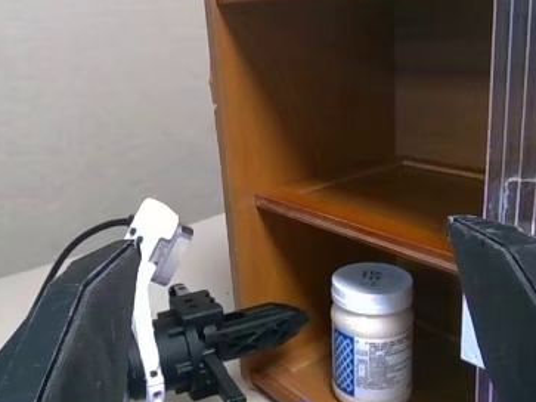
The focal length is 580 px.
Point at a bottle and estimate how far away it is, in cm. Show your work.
Position in the image: (371, 293)
Edges: (332, 338), (411, 338)
Size in pixels = 411 - 332 = 79 px
Physical size ≈ 5.2 cm
Distance = focal length × physical size / size in pixels = 580 × 5.2 / 79 = 38.2 cm
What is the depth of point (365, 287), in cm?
38.9
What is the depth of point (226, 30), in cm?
39.9
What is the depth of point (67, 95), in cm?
80.0
